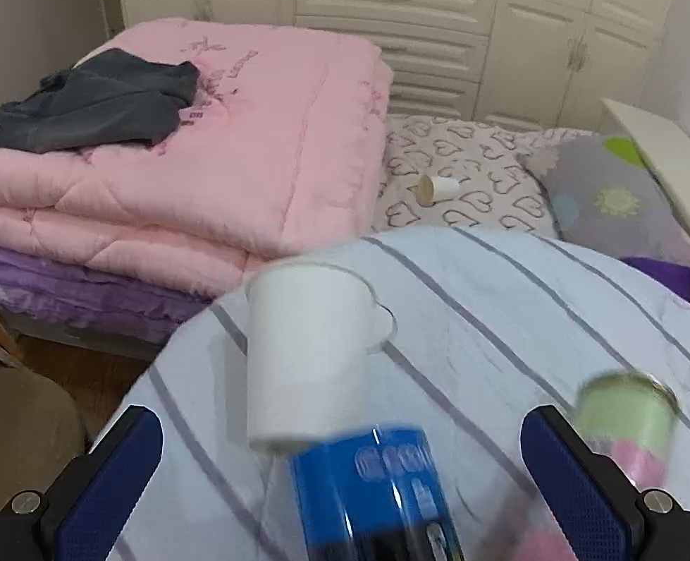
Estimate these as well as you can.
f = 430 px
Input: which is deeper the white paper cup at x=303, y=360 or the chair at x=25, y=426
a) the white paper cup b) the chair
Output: b)
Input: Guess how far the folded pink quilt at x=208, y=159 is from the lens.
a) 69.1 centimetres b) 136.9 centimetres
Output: a)
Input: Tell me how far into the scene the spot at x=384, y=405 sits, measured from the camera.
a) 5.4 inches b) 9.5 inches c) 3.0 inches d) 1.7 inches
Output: b)
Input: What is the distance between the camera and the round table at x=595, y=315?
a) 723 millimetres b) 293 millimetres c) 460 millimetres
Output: b)
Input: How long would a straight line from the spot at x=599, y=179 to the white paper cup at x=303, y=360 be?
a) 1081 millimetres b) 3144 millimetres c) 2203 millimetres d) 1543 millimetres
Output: a)
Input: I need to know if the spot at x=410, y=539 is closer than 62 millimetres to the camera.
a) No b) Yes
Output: a)
